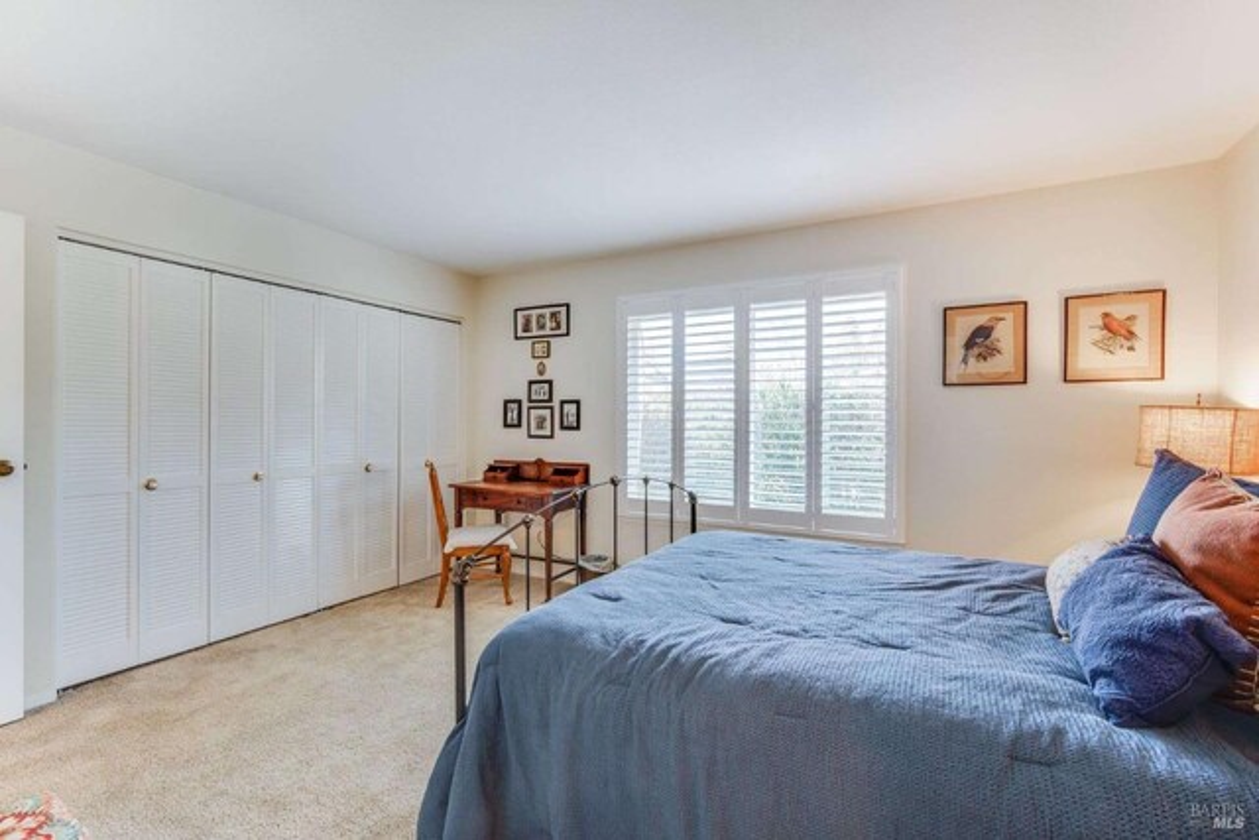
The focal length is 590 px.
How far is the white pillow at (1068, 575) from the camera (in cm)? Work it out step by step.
Edges: (1118, 539), (1064, 641)
True size ≈ 32.9 cm
Apparent size = √((1118 - 1064)² + (641 - 539)²) = 115 px
Depth = focal length · true size / apparent size = 590 · 32.9 / 115 = 168.8 cm
